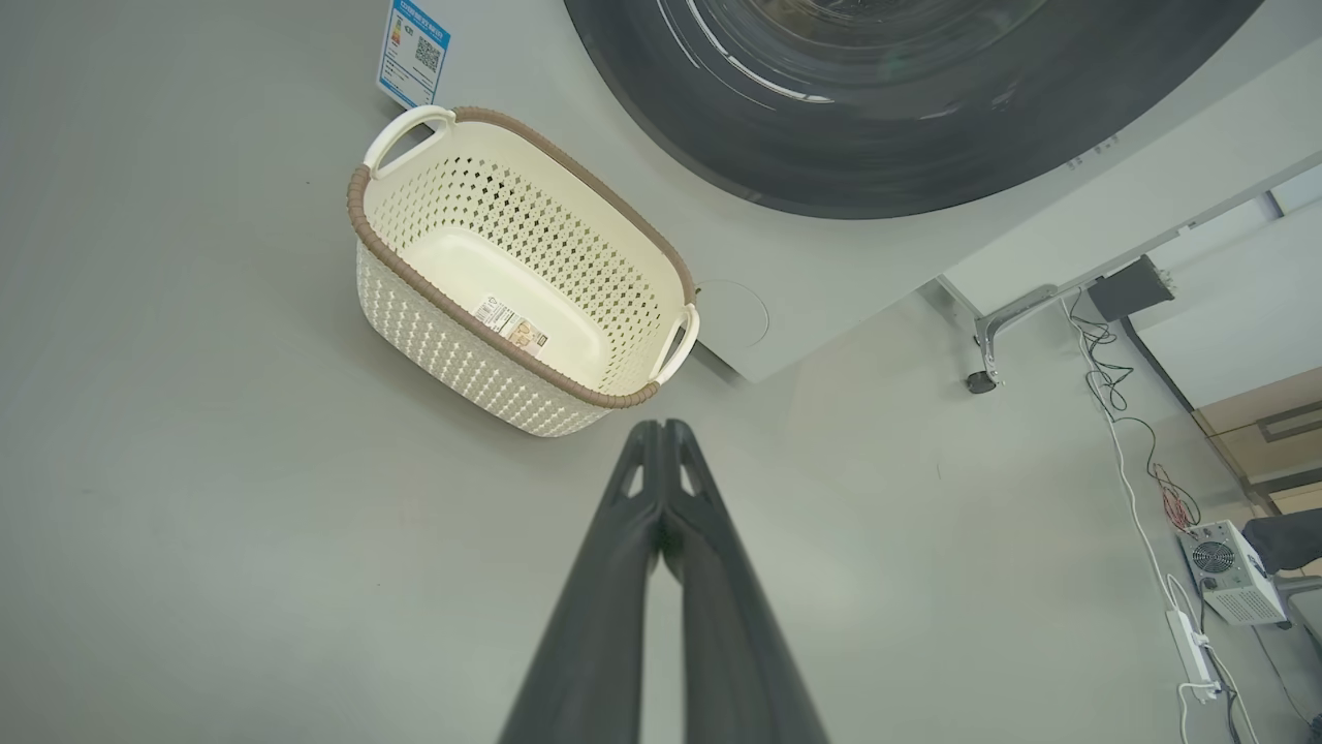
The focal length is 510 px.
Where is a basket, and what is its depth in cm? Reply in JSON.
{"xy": [413, 310], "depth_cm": 38.6}
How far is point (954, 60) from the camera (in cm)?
38.2
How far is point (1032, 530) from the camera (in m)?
1.025
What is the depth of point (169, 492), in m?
0.341
